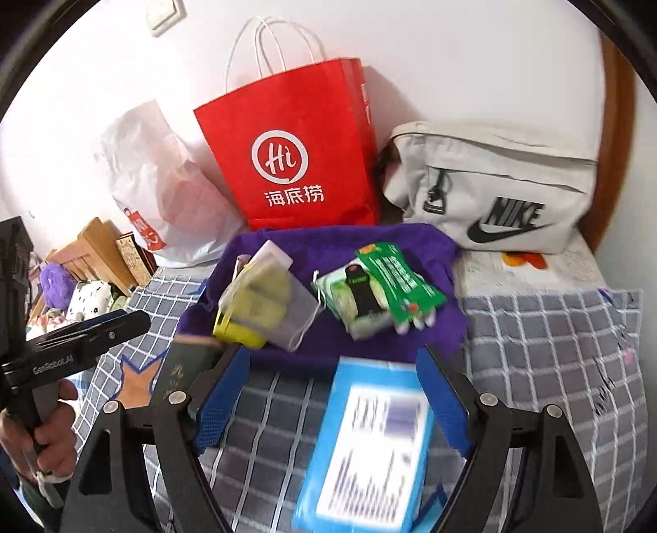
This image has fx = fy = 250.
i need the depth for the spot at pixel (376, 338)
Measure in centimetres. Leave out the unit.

27.3

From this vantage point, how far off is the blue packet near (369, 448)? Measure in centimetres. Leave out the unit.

14.9

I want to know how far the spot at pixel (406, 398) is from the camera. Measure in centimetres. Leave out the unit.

17.0

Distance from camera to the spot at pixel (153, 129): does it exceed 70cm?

No.

